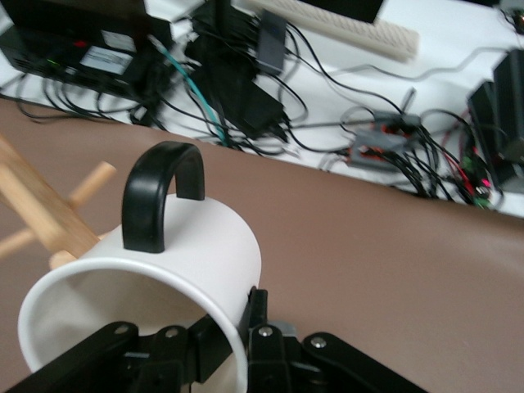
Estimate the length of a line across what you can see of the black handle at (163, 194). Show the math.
Real span ≈ 5.0 cm
Endpoints: (156, 252), (171, 141)
Span in pixels = sqrt((171 - 156)^2 + (252 - 141)^2) = 112 px
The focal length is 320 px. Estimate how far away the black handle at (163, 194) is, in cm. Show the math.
Depth = focal length * real span / span in pixels = 320 * 5.0 / 112 = 14.3 cm
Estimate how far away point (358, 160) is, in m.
0.57
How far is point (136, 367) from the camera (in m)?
0.10
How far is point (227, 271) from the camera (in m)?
0.14
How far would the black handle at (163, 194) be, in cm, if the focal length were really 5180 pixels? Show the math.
Depth = focal length * real span / span in pixels = 5180 * 5.0 / 112 = 231.2 cm
